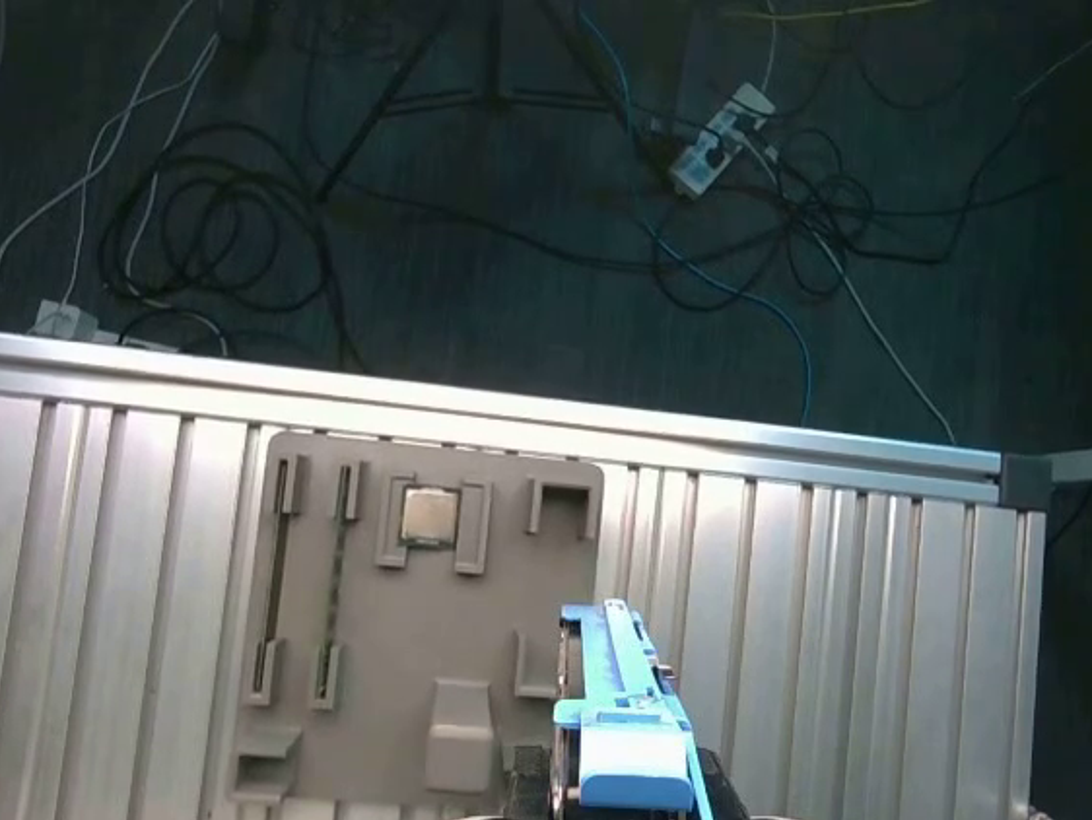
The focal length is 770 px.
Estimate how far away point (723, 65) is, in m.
1.397
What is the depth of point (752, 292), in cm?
139.4
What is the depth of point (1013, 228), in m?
1.460
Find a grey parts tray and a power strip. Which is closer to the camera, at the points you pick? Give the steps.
Grey parts tray: pixel (418, 568), depth ≈ 47.0 cm
Power strip: pixel (694, 170), depth ≈ 137.9 cm
Comparison: 47.0 < 137.9
Answer: grey parts tray
